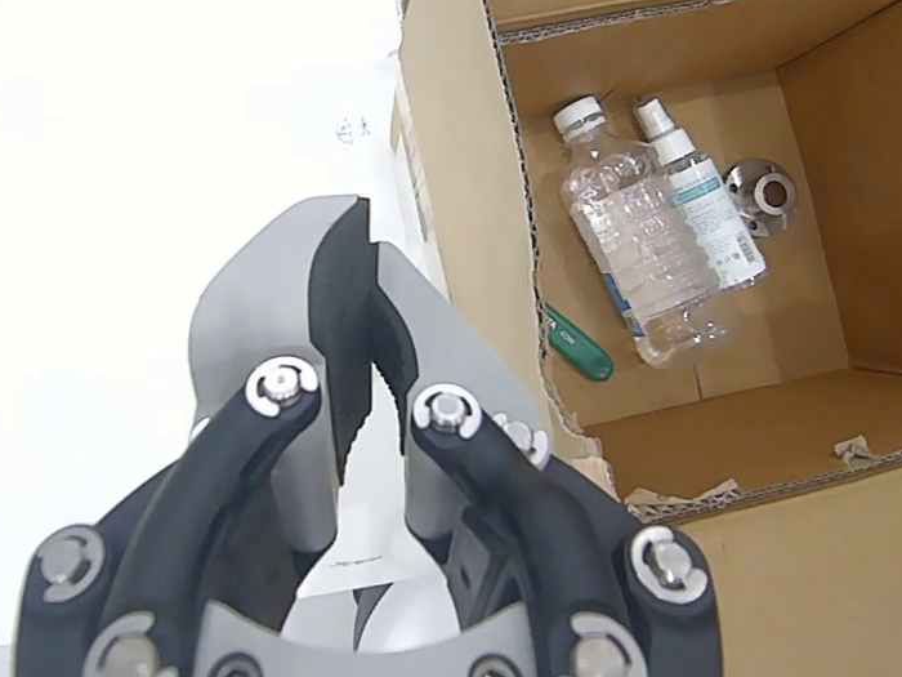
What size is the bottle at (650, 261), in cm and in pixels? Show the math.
Real size ≈ 17.5 cm
Edges: (573, 103), (693, 347)
Size in pixels = √((693 - 573)² + (347 - 103)²) = 272 px
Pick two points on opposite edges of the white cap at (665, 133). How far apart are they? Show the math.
Real size ≈ 4.4 cm
Edges: (647, 101), (679, 157)
Size in pixels = √((679 - 647)² + (157 - 101)²) = 64 px
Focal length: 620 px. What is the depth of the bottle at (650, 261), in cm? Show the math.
Depth = focal length · real size / size in pixels = 620 · 17.5 / 272 = 39.9 cm
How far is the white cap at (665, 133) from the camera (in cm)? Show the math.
Depth = focal length · real size / size in pixels = 620 · 4.4 / 64 = 42.6 cm
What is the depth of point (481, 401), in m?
0.095
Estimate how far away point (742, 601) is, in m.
0.250
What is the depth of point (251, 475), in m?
0.085
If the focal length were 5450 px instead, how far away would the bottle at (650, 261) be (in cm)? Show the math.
Depth = focal length · real size / size in pixels = 5450 · 17.5 / 272 = 350.6 cm
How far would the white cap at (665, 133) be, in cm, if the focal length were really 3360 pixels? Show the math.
Depth = focal length · real size / size in pixels = 3360 · 4.4 / 64 = 231.0 cm
